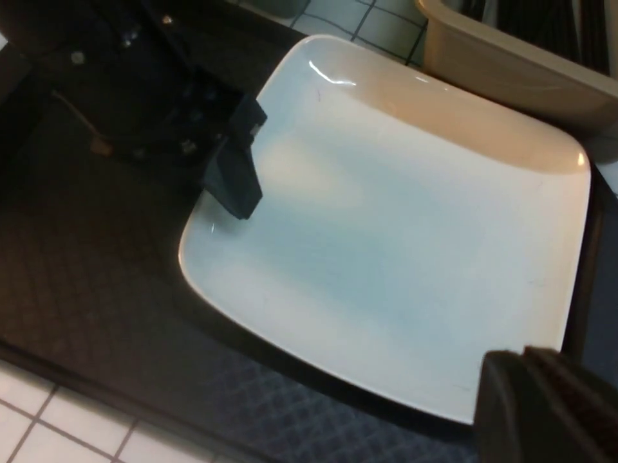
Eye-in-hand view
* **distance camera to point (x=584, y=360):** 36cm
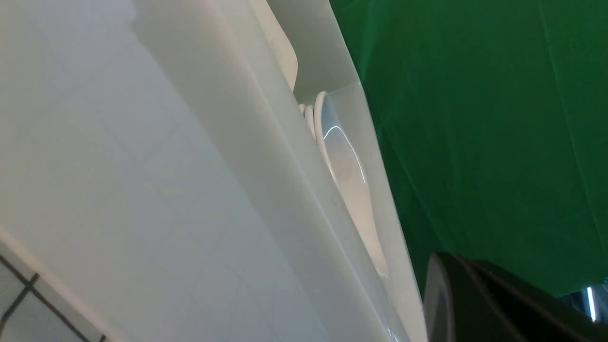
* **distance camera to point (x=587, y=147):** 66cm
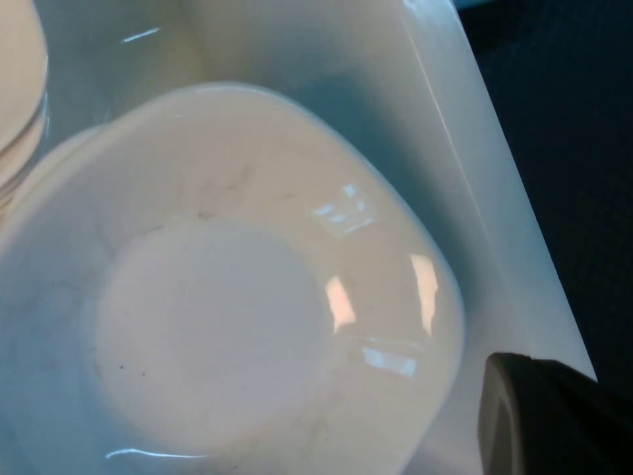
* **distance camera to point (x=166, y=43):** 28cm
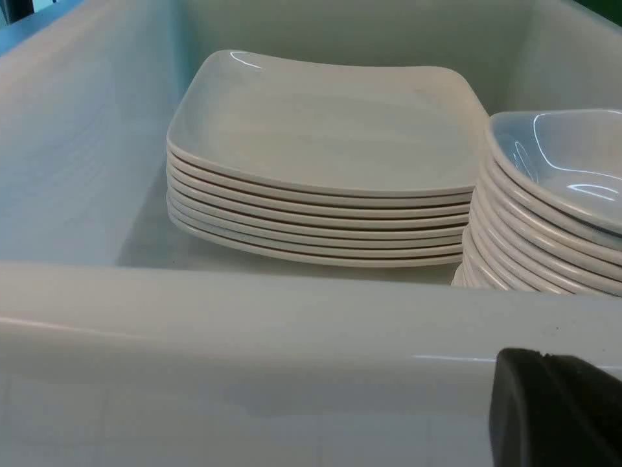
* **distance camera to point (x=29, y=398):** 15cm
